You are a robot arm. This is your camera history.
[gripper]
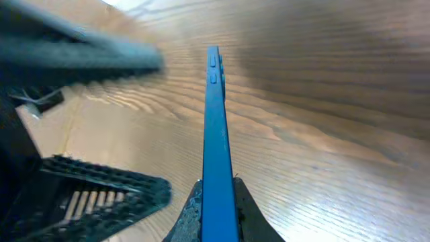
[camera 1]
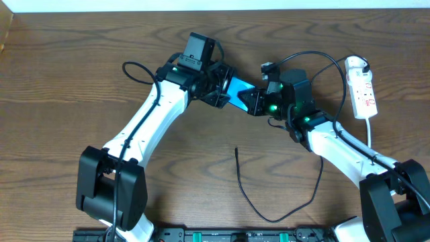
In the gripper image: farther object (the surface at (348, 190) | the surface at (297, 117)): the surface at (297, 117)
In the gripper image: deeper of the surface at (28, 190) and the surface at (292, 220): the surface at (292, 220)
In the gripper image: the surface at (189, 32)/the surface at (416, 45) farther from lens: the surface at (189, 32)
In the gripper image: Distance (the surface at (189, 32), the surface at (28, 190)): 326 millimeters
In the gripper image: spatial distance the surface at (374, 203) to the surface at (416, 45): 120 millimeters
